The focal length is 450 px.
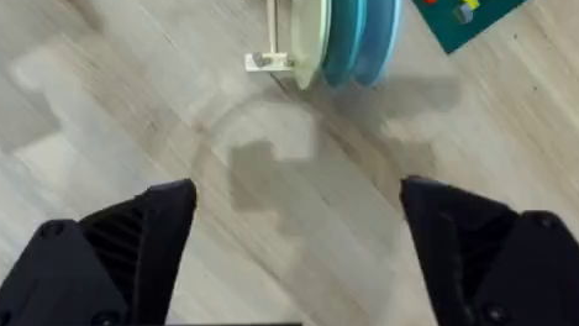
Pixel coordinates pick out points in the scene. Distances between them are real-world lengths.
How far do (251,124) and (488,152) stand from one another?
23.1cm

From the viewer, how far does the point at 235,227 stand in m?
0.442

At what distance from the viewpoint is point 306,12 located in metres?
0.342

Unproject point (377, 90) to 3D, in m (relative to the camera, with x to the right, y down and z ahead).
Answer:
(0.083, -0.068, 0.425)

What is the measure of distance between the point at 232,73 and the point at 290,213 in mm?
144

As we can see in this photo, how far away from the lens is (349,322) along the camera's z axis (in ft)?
1.511

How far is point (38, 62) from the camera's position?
1.354 ft

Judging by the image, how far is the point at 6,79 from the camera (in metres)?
0.414

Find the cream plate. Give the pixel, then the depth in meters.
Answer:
(322, 17), 0.296 meters

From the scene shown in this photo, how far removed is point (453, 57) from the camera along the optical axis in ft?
1.385

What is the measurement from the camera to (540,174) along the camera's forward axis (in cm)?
44.2

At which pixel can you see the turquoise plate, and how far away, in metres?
(380, 5), 0.318 metres

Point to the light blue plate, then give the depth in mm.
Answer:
(346, 11), 333 mm

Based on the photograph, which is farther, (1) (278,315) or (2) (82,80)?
(1) (278,315)

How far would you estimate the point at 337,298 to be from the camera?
17.96 inches

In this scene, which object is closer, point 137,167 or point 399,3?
point 399,3

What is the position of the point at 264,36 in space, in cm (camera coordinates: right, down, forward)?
(-2.3, -11.6, 41.4)

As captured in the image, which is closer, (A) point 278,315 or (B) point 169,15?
(B) point 169,15

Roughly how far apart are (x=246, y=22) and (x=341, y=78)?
0.113 metres

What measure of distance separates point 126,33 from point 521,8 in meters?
0.366
